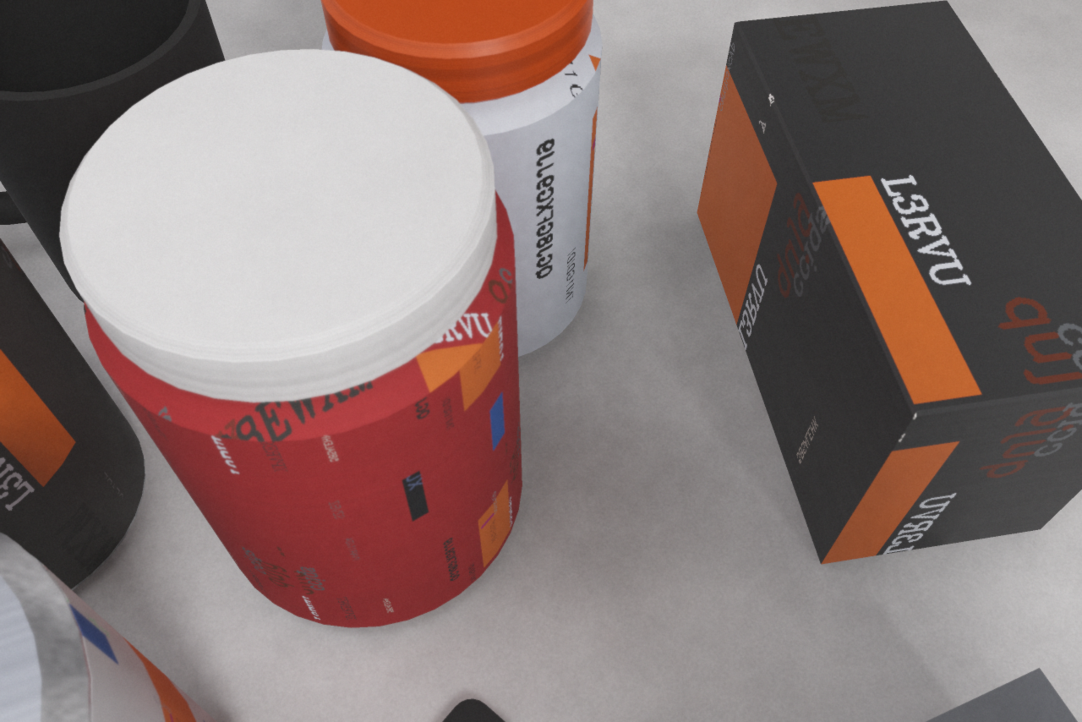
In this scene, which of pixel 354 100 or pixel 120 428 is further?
pixel 120 428

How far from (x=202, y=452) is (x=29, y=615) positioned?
0.143 ft

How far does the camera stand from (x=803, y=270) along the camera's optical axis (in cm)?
22.5

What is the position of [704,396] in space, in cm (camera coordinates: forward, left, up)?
(26.9, -4.7, -1.0)

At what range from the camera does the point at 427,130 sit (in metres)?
0.16

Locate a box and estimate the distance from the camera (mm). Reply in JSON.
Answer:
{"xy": [898, 277], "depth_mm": 199}

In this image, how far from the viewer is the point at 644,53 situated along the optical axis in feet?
1.17

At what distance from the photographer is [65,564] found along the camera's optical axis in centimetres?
22.4

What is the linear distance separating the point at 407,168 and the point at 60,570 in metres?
0.14

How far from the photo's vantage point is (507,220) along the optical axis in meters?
0.18

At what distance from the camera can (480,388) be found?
17.1 centimetres

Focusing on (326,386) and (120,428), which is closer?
(326,386)

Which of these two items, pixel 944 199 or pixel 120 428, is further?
pixel 120 428

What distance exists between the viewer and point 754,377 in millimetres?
273

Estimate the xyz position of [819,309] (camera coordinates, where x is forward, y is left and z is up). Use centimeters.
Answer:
(21.8, -6.5, 1.2)

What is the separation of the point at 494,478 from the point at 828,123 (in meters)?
0.12

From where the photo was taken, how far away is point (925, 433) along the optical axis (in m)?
0.19

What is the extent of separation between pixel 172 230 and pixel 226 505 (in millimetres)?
55
